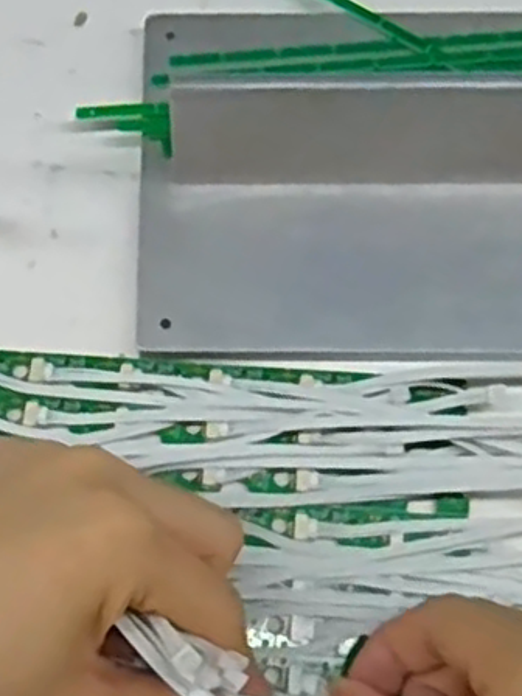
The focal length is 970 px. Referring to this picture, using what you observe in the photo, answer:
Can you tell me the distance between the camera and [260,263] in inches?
13.80

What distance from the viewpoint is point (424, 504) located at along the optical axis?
0.332m

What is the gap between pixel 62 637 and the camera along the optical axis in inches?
9.37

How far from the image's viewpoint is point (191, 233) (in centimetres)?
35.0

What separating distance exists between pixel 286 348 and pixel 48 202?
0.107m

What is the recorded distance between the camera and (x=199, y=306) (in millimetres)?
343

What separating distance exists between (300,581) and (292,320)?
0.299ft

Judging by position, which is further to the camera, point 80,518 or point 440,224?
point 440,224

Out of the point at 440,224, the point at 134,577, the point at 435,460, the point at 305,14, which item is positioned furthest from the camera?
the point at 305,14

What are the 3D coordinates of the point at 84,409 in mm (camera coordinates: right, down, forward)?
(-61, 21, 333)

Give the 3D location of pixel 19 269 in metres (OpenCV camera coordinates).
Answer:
(-0.089, -0.029, 0.355)

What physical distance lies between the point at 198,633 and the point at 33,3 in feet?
0.877

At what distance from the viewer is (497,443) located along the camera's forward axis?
0.329 m

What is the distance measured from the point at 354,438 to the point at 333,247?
2.81 inches

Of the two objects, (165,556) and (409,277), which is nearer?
(165,556)

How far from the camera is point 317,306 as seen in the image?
1.144ft

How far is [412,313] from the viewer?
1.148ft

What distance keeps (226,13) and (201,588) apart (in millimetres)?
239

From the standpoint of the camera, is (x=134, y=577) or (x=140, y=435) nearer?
(x=134, y=577)

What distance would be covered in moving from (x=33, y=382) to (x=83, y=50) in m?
0.144

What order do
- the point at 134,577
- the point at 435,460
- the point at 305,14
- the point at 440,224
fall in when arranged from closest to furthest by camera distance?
1. the point at 134,577
2. the point at 435,460
3. the point at 440,224
4. the point at 305,14

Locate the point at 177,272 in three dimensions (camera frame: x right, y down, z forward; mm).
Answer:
(-30, -26, 345)

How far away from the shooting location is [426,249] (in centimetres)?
35.8
